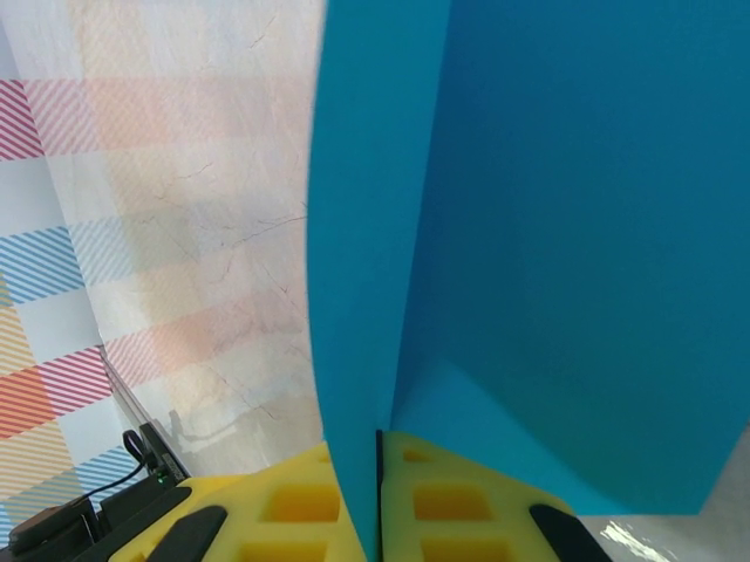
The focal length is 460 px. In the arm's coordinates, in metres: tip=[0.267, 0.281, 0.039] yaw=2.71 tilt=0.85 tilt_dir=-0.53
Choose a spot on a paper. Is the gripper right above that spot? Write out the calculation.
Paper: at (563, 233)
Where the gripper would land: (453, 406)
Error right in the picture ≈ 0.018 m
Error up in the picture ≈ 0.045 m
Picture right, in the arm's axes = (cos(yaw), sin(yaw)) = (cos(2.71), sin(2.71)) = (-0.908, 0.418)
Picture up, in the arm's axes = (-sin(yaw), cos(yaw)) = (-0.418, -0.908)
Move = error right × picture right + error up × picture up = 0.018 × (-0.908, 0.418) + 0.045 × (-0.418, -0.908) = (-0.035, -0.033) m
Target = tip + move = (0.267, 0.281) + (-0.035, -0.033) = (0.232, 0.248) m
Distance to move = √((-0.035)² + (-0.033)²) = 0.048 m
Lined up (within 0.02 m)? 0.048 ≥ 0.02, so no
